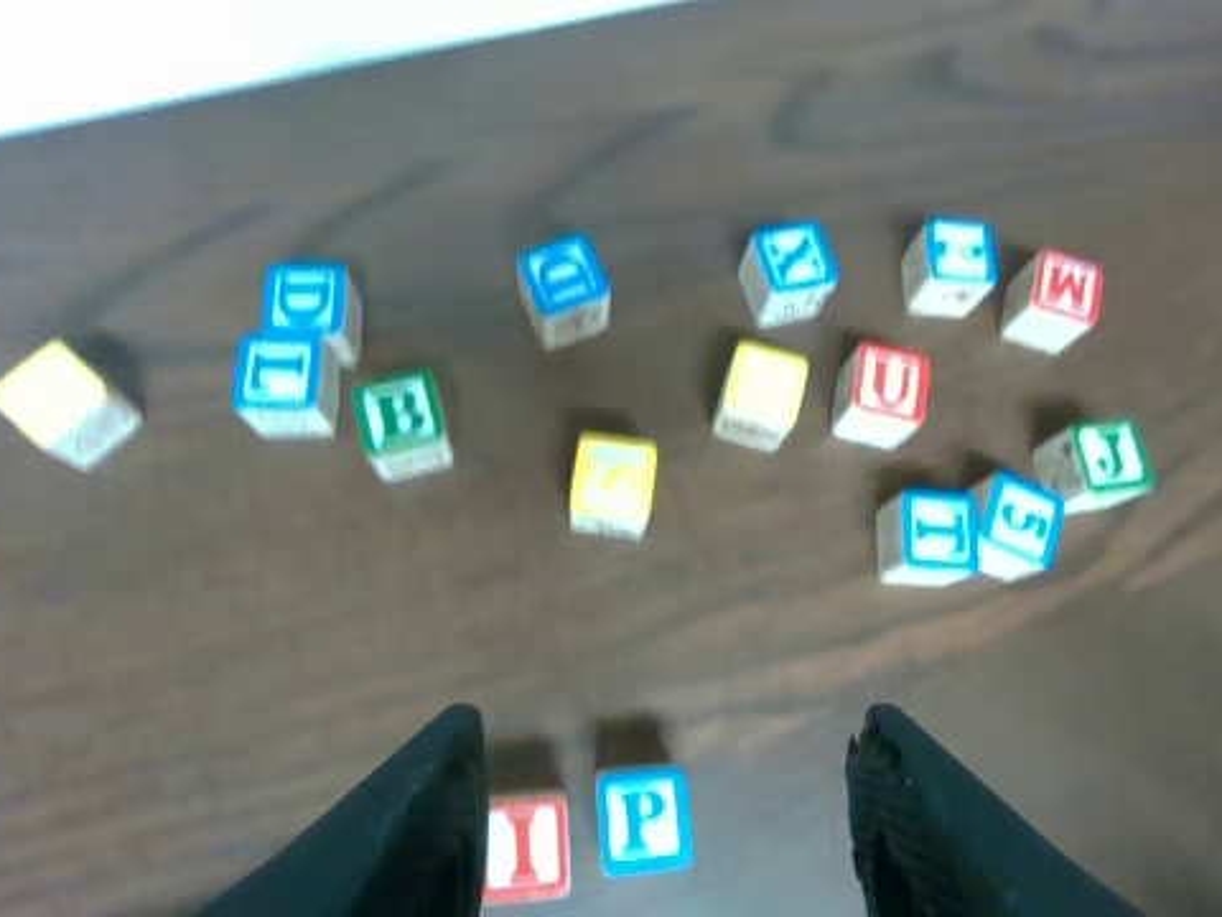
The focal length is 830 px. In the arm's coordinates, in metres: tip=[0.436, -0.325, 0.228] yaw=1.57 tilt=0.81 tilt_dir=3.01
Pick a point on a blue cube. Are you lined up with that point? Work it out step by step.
Blue cube: pixel (642, 798)
Going straight down, the gripper lands at: (576, 757)
Error right in the image: about 0.021 m
Error up in the image: about -0.013 m
Image right, in the arm's axes = (cos(yaw), sin(yaw)) = (cos(1.57), sin(1.57)) = (0.001, 1.000)
Image up, in the arm's axes = (-sin(yaw), cos(yaw)) = (-1.000, 0.001)
Move = error right * image right + error up * image up = 0.021 * (0.001, 1.000) + (-0.013) * (-1.000, 0.001) = (0.013, 0.021) m
Goal = tip + move = (0.436, -0.325) + (0.013, 0.021) = (0.449, -0.304) m
Length of the move = sqrt(0.013^2 + 0.021^2) = 0.025 m
Lined up (within 0.02 m)? 0.025 >= 0.02, so no
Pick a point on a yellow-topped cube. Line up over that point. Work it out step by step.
Yellow-topped cube: pixel (614, 472)
Going straight down, the gripper lands at: (576, 757)
Error right in the image: about 0.009 m
Error up in the image: about 0.101 m
Image right, in the arm's axes = (cos(yaw), sin(yaw)) = (cos(1.57), sin(1.57)) = (0.001, 1.000)
Image up, in the arm's axes = (-sin(yaw), cos(yaw)) = (-1.000, 0.001)
Move = error right * image right + error up * image up = 0.009 * (0.001, 1.000) + 0.101 * (-1.000, 0.001) = (-0.101, 0.009) m
Goal = tip + move = (0.436, -0.325) + (-0.101, 0.009) = (0.335, -0.316) m
Length of the move = sqrt((-0.101)^2 + 0.009^2) = 0.101 m
Lined up to begin with (within 0.02 m)? 0.101 >= 0.02, so no
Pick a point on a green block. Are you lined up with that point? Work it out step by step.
Green block: pixel (398, 398)
Going straight down, the gripper lands at: (576, 757)
Error right in the image: about -0.074 m
Error up in the image: about 0.126 m
Image right, in the arm's axes = (cos(yaw), sin(yaw)) = (cos(1.57), sin(1.57)) = (0.001, 1.000)
Image up, in the arm's axes = (-sin(yaw), cos(yaw)) = (-1.000, 0.001)
Move = error right * image right + error up * image up = -0.074 * (0.001, 1.000) + 0.126 * (-1.000, 0.001) = (-0.126, -0.074) m
Goal = tip + move = (0.436, -0.325) + (-0.126, -0.074) = (0.310, -0.399) m
Length of the move = sqrt((-0.126)^2 + (-0.074)^2) = 0.146 m
Lined up (within 0.02 m)? 0.146 >= 0.02, so no
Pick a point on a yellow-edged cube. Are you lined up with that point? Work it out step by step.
Yellow-edged cube: pixel (77, 419)
Going straight down, the gripper lands at: (576, 757)
Error right in the image: about -0.186 m
Error up in the image: about 0.112 m
Image right, in the arm's axes = (cos(yaw), sin(yaw)) = (cos(1.57), sin(1.57)) = (0.001, 1.000)
Image up, in the arm's axes = (-sin(yaw), cos(yaw)) = (-1.000, 0.001)
Move = error right * image right + error up * image up = -0.186 * (0.001, 1.000) + 0.112 * (-1.000, 0.001) = (-0.112, -0.186) m
Goal = tip + move = (0.436, -0.325) + (-0.112, -0.186) = (0.324, -0.511) m
Length of the move = sqrt((-0.112)^2 + (-0.186)^2) = 0.217 m
Lined up (within 0.02 m)? 0.217 >= 0.02, so no
